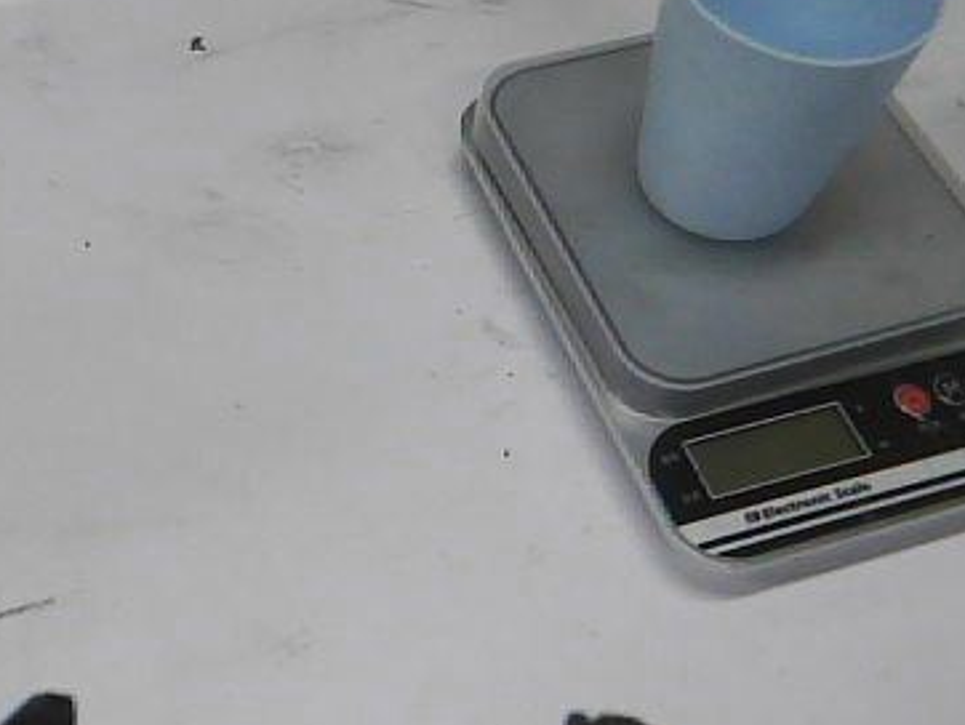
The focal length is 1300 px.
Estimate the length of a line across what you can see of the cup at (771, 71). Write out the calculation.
Actual size ≈ 6.5 cm
Opposite edges: (654, 52), (888, 91)
Size in pixels = √((888 - 654)² + (91 - 52)²) = 237 px
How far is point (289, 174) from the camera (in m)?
0.478
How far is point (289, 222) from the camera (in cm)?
46.6
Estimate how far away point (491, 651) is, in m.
0.381
